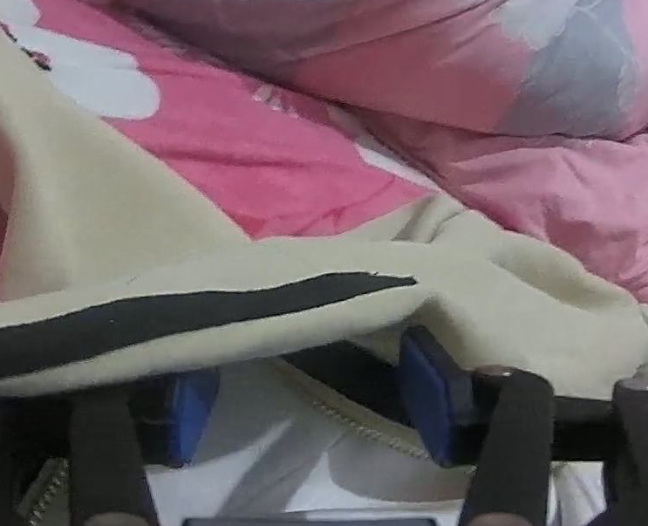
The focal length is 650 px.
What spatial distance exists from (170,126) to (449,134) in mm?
274

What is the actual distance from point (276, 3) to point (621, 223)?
33.0cm

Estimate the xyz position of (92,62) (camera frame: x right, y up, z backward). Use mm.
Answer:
(-129, 109, -333)

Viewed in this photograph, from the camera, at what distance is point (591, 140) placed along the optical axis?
541 mm

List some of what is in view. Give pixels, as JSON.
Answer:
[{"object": "beige garment", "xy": [95, 203]}]

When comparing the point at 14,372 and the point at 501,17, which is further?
the point at 501,17

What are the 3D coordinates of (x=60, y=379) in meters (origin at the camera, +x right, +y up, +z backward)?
(-0.039, -0.018, -0.092)

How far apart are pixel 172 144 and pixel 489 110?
0.287m

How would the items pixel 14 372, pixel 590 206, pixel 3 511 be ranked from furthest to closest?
pixel 590 206 → pixel 14 372 → pixel 3 511

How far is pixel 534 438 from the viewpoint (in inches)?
3.36

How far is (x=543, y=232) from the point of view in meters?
0.512

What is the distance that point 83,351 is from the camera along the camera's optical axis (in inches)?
3.70

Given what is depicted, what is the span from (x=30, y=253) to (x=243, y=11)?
12.62 inches

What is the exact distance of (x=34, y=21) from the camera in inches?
13.10

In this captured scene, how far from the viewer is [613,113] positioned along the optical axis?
1.732 feet

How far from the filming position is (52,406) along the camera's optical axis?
0.091 meters

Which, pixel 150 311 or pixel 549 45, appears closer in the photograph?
pixel 150 311

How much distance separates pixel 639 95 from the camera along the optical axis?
1.760ft
